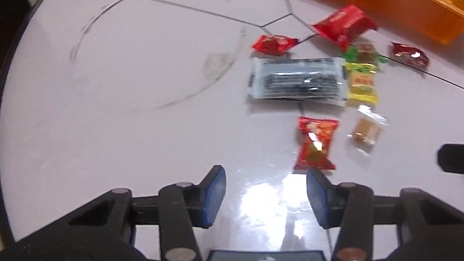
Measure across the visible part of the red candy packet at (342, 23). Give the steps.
True size ≈ 3.5 cm
Edge pixels: (335, 12), (354, 39)
Apparent size = √((354 - 335)² + (39 - 12)²) = 33 px
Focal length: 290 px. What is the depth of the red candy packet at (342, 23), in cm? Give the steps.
Distance from the camera = focal length · true size / apparent size = 290 · 3.5 / 33 = 30.8 cm
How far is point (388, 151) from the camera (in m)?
0.242
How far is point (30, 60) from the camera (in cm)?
29.5
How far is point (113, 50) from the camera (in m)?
0.303
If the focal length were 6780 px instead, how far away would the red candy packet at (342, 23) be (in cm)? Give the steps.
Distance from the camera = focal length · true size / apparent size = 6780 · 3.5 / 33 = 719.1 cm
